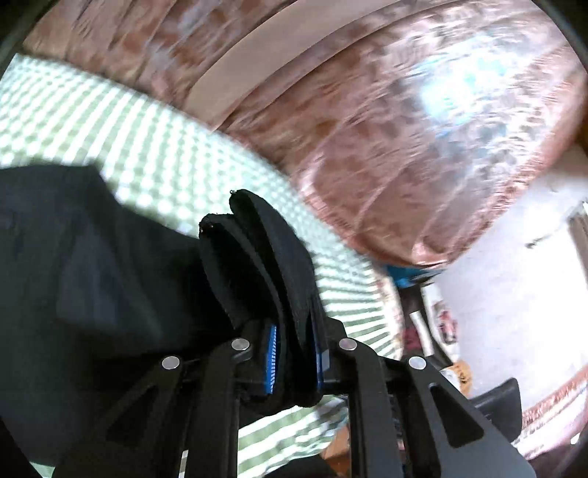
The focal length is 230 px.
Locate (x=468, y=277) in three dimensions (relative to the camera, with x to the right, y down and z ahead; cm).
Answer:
(106.3, 19.1, 107.6)

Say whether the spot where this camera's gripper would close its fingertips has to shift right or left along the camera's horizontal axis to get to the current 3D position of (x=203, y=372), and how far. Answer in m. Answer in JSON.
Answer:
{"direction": "left", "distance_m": 0.029}

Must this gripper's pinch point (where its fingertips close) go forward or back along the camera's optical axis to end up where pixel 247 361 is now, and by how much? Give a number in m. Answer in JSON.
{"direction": "back", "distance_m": 0.059}

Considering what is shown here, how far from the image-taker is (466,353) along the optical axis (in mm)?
953

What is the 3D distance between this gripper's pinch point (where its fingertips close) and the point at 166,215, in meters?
0.20

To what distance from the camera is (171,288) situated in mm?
183

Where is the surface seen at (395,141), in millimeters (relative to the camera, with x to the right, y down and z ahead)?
(229, -235, 436)

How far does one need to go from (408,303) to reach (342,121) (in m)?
0.81

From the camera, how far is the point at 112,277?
14.2cm

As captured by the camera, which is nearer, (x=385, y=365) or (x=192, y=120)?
(x=385, y=365)

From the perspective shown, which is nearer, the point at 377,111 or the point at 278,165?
the point at 377,111

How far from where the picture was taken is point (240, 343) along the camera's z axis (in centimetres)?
7.7

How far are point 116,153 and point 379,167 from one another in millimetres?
519

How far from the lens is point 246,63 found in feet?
0.91

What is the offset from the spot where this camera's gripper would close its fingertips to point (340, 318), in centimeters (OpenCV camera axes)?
(10.0, 12.2, 33.4)

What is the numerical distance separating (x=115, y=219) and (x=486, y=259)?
161.3 cm

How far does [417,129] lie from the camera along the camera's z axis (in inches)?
15.87

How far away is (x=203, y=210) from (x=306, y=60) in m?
0.31

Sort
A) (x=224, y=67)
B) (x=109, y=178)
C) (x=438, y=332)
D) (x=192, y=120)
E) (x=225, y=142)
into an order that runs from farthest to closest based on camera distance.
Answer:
(x=438, y=332)
(x=225, y=142)
(x=192, y=120)
(x=224, y=67)
(x=109, y=178)

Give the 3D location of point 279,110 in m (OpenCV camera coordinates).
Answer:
(-0.030, -0.281, 0.409)

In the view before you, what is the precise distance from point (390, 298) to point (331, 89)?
71.1 centimetres

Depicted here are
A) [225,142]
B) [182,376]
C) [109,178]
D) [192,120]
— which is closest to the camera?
[182,376]

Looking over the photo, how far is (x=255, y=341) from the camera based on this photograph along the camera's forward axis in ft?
0.27

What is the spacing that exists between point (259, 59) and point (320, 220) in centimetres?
44.5

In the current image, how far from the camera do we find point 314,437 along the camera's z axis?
23.0 cm

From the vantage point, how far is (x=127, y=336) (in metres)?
0.13
